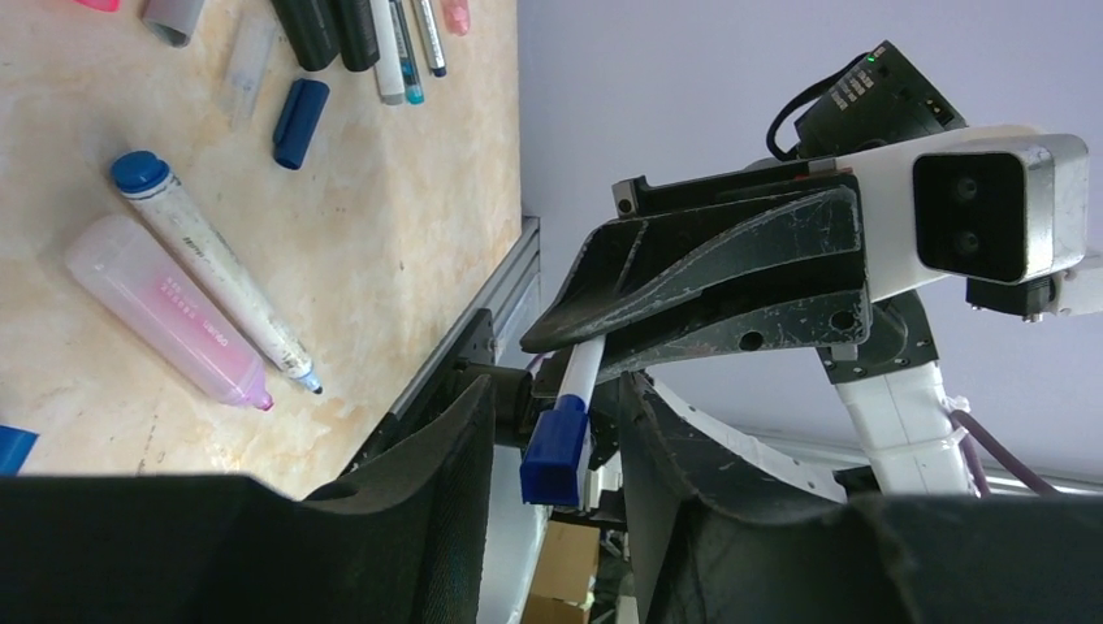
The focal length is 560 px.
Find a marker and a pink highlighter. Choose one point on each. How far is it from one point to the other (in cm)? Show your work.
Marker: at (147, 182), depth ≈ 16.7 cm
Pink highlighter: at (120, 265), depth ≈ 16.2 cm
Difference in the image plane ≈ 2.6 cm
Depth difference = 16.7 - 16.2 = 0.5 cm
Distance = √(difference in the image plane² + depth difference²) = √(2.6² + 0.5²) = 2.6 cm
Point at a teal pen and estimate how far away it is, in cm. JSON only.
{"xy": [415, 96], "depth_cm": 34.2}
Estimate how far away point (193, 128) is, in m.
0.20
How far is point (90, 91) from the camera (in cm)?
16.0
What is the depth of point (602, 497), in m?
1.50
